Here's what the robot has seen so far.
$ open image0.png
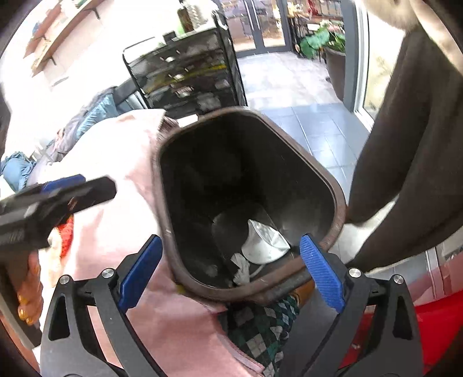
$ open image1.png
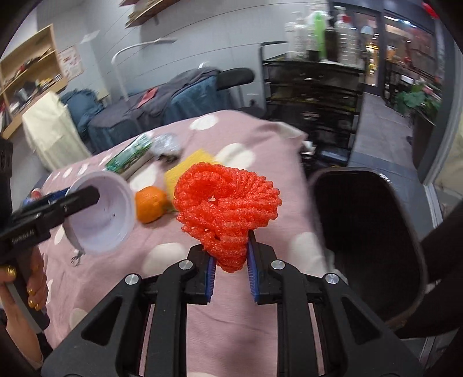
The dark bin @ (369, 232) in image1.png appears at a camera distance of 12.7 inches.
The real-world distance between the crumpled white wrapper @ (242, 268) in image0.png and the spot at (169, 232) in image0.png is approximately 11.5 inches.
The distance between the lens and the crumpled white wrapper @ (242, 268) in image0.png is 16.5 inches.
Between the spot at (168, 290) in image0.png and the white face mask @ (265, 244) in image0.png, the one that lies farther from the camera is the white face mask @ (265, 244) in image0.png.
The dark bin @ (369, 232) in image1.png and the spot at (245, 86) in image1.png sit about 50.5 inches from each other.
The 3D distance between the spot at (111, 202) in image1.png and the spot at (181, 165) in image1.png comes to 5.8 inches.
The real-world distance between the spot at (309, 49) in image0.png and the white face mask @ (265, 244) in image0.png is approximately 75.7 inches.
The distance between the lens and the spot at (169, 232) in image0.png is 7.6 inches.
